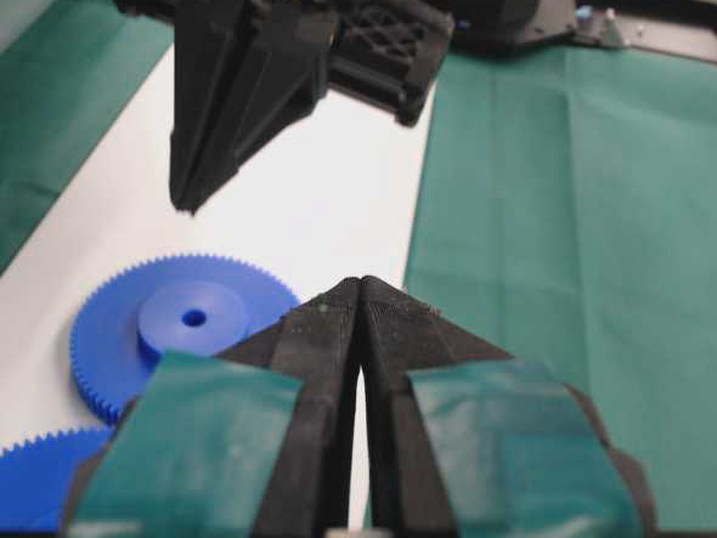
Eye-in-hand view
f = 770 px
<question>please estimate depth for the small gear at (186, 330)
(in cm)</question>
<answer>Approx. 36.7 centimeters</answer>
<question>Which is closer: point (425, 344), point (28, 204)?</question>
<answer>Point (425, 344)</answer>
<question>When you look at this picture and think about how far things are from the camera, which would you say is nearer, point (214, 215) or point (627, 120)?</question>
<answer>Point (214, 215)</answer>
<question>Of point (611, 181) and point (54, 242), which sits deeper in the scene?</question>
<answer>Point (611, 181)</answer>
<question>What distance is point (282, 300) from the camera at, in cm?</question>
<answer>Approx. 40.5 centimeters</answer>
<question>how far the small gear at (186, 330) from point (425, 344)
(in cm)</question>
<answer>Approx. 27.2 centimeters</answer>
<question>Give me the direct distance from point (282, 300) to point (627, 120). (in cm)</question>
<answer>Approx. 38.1 centimeters</answer>
